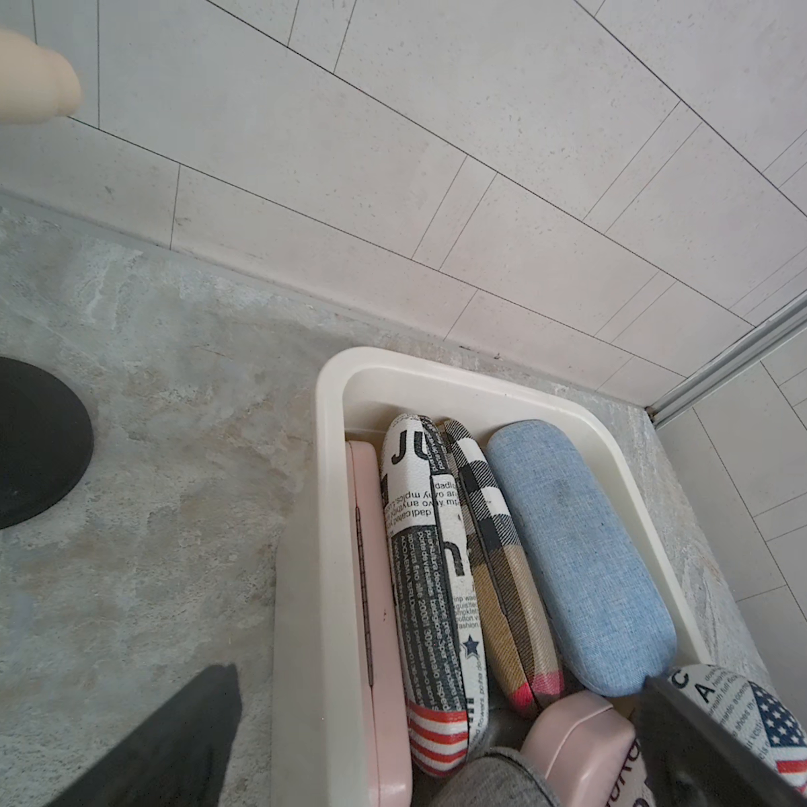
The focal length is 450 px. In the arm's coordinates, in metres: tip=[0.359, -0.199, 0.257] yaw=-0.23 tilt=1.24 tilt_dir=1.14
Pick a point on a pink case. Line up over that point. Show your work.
Pink case: at (382, 670)
Spot straight below the gripper: (220, 782)
Error right in the picture ≈ 0.038 m
Error up in the picture ≈ 0.031 m
Picture right, in the arm's axes = (cos(yaw), sin(yaw)) = (cos(-0.23), sin(-0.23)) = (0.974, -0.228)
Picture up, in the arm's axes = (-sin(yaw), cos(yaw)) = (0.228, 0.974)
Move = error right × picture right + error up × picture up = 0.038 × (0.974, -0.228) + 0.031 × (0.228, 0.974) = (0.044, 0.022) m
Target = tip + move = (0.359, -0.199) + (0.044, 0.022) = (0.403, -0.177) m
Length of the move = √(0.044² + 0.022²) = 0.049 m
Lined up before the move (within 0.02 m)? 0.049 ≥ 0.02, so no
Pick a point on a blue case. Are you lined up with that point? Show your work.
Blue case: at (610, 620)
Spot straight below the gripper: (220, 782)
Error right in the picture ≈ 0.164 m
Error up in the picture ≈ 0.066 m
Picture right, in the arm's axes = (cos(yaw), sin(yaw)) = (cos(-0.23), sin(-0.23)) = (0.974, -0.228)
Picture up, in the arm's axes = (-sin(yaw), cos(yaw)) = (0.228, 0.974)
Move = error right × picture right + error up × picture up = 0.164 × (0.974, -0.228) + 0.066 × (0.228, 0.974) = (0.175, 0.027) m
Target = tip + move = (0.359, -0.199) + (0.175, 0.027) = (0.534, -0.172) m
Length of the move = √(0.175² + 0.027²) = 0.177 m
Lined up (within 0.02 m)? 0.177 ≥ 0.02, so no
